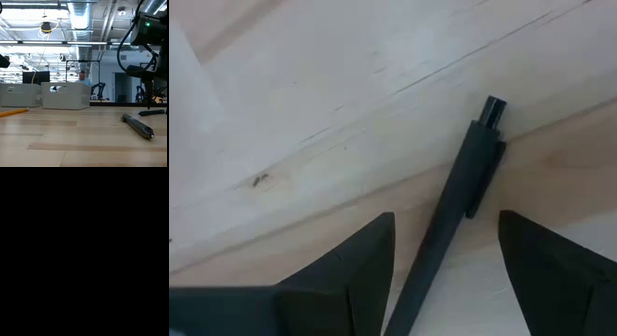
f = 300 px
What planar move lines the claw up with the black pen at (x=451, y=210), no forward motion? I need it in m.
Answer: 0.000 m to the right, 0.005 m up.
